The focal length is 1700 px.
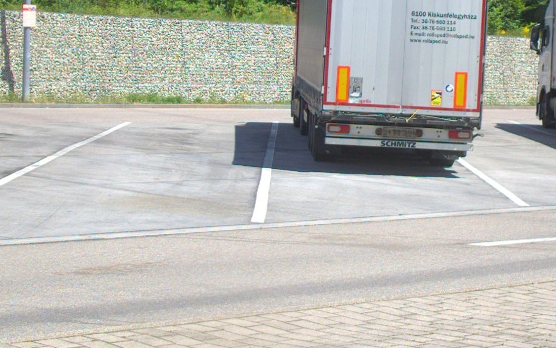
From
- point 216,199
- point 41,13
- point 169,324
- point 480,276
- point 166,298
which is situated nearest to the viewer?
point 169,324

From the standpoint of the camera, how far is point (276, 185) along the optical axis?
937 inches

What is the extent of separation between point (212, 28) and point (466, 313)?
43.7 meters

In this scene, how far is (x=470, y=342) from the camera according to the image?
9379 mm

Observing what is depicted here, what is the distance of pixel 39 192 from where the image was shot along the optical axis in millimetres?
21541

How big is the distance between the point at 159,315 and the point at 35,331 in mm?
1050

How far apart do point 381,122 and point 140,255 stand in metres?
13.4

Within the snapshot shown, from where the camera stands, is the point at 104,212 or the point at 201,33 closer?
the point at 104,212

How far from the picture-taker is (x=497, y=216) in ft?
66.8

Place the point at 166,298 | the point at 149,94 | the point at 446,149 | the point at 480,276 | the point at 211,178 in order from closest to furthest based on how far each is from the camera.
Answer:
1. the point at 166,298
2. the point at 480,276
3. the point at 211,178
4. the point at 446,149
5. the point at 149,94

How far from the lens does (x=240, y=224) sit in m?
18.8

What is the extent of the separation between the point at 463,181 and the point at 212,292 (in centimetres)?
1441

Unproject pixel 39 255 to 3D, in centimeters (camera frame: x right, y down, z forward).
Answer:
(-211, 71, 1506)

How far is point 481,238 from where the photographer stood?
1729 centimetres

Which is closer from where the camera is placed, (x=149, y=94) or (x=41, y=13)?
(x=41, y=13)

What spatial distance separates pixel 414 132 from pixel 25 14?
2408 cm

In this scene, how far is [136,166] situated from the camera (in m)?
26.1

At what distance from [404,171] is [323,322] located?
17.8 meters

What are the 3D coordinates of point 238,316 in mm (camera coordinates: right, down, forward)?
(-252, 904, 10948)

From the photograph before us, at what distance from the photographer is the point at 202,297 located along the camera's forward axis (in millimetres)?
11952

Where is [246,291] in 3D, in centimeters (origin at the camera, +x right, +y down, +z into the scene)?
(-23, 85, 1230)

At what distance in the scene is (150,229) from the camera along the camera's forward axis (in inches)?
708

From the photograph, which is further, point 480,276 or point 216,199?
point 216,199
